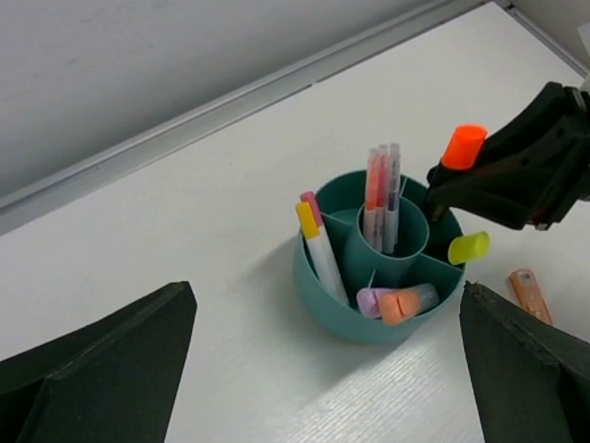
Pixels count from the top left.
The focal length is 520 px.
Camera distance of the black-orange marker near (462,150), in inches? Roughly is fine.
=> About 15 in.
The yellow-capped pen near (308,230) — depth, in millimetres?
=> Depth: 438 mm.
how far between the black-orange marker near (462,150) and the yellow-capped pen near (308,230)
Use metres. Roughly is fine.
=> It's about 0.14 m.
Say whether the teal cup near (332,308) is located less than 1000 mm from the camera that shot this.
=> yes
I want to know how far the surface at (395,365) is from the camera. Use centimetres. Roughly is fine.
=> 49 cm, roughly.
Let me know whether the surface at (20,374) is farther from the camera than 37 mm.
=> yes
